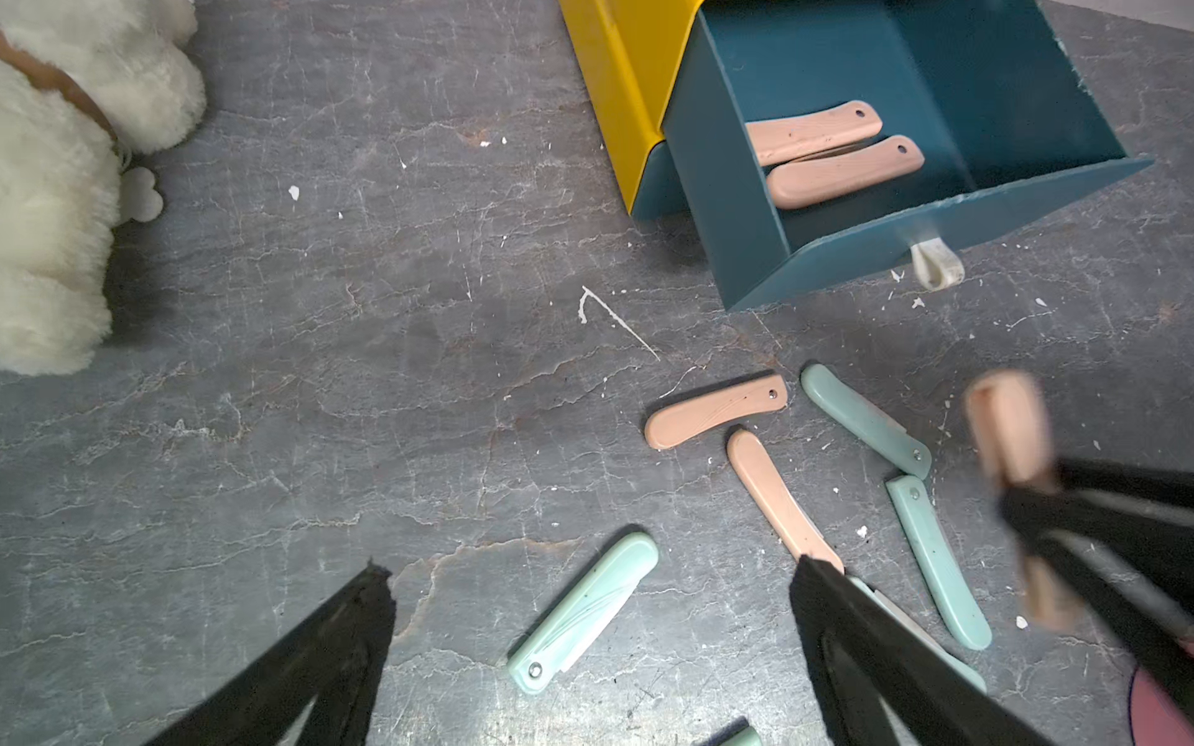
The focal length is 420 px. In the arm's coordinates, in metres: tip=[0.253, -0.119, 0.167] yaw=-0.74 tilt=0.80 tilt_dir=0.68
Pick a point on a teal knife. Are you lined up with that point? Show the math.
Teal knife: pixel (586, 607)
Going straight down, the gripper lands at: (555, 541)
Gap right in the picture: about 0.018 m
Gap up in the picture: about -0.031 m
Picture right, in the arm's axes = (cos(yaw), sin(yaw)) = (cos(-0.74), sin(-0.74)) = (0.738, -0.674)
Picture up, in the arm's axes = (-sin(yaw), cos(yaw)) = (0.674, 0.738)
Move = gap right * picture right + gap up * picture up = 0.018 * (0.738, -0.674) + (-0.031) * (0.674, 0.738) = (-0.008, -0.035) m
Goal = tip + move = (0.253, -0.119) + (-0.008, -0.035) = (0.245, -0.154) m
Distance to move = sqrt((-0.008)^2 + (-0.035)^2) = 0.036 m
Lined up (within 0.02 m)? 0.036 >= 0.02, so no
